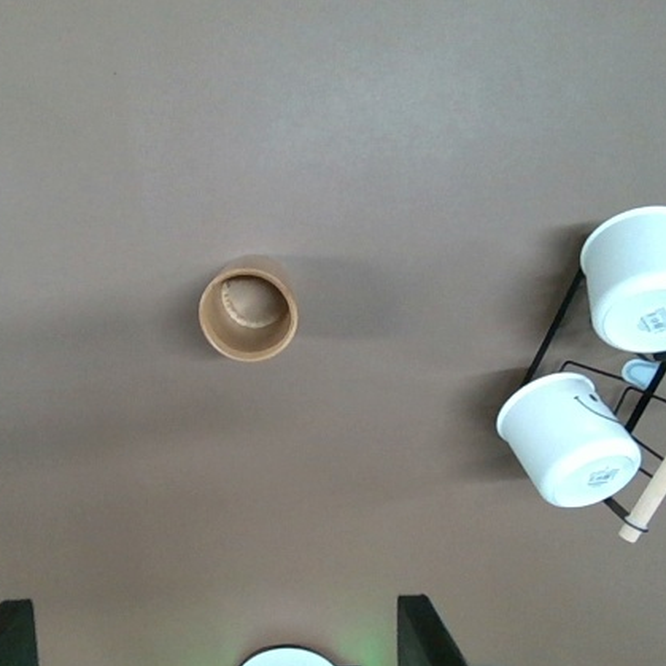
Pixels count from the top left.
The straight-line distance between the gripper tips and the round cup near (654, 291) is 18 in.
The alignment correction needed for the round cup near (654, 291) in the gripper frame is 12 in to the right and 4 in up.
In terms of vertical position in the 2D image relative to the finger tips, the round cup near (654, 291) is further up.
